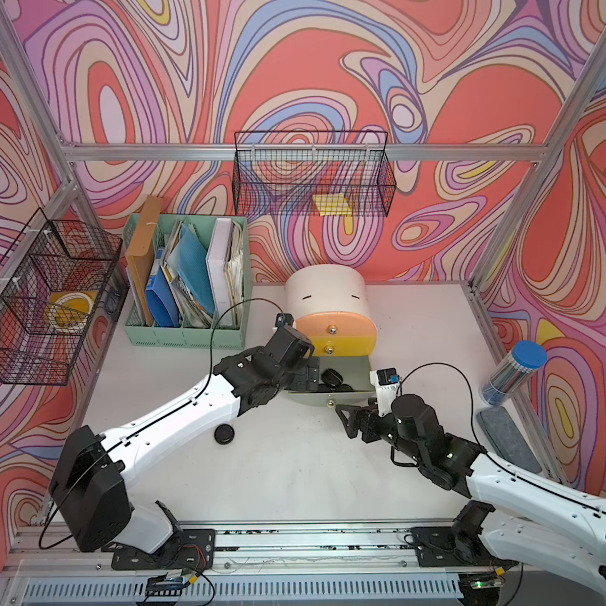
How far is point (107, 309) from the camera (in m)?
1.169
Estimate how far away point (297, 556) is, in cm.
74.2
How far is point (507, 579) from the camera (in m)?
0.714
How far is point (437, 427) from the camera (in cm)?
62.7
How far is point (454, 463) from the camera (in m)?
0.593
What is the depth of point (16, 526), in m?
0.771
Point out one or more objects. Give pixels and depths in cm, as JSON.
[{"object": "yellow middle drawer", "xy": [327, 346], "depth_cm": 89.9}, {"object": "white three-drawer cabinet", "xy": [332, 310], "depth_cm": 83.0}, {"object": "blue folder", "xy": [159, 300], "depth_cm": 93.2}, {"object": "blue-capped clear tube", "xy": [498, 387], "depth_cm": 90.2}, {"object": "teal folder", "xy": [188, 252], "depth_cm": 95.1}, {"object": "brown folder", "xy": [140, 260], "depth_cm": 83.2}]
